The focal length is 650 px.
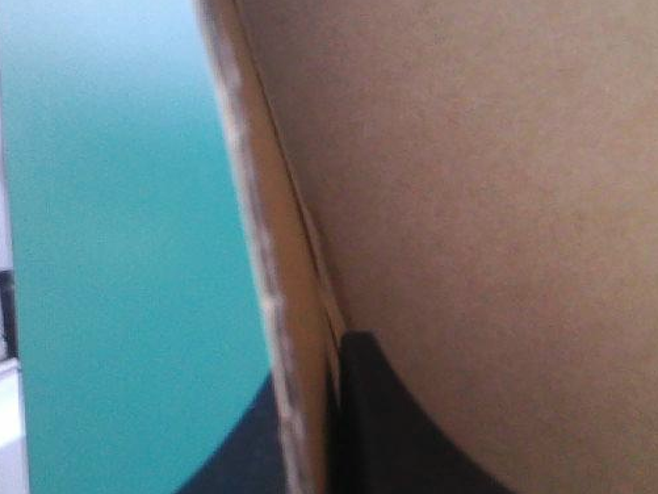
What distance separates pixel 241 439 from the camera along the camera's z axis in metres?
0.084

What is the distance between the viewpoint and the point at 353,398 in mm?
94

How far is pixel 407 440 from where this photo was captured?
0.082m

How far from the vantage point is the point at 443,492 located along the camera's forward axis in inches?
2.79

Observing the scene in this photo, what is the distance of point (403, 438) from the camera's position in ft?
0.271
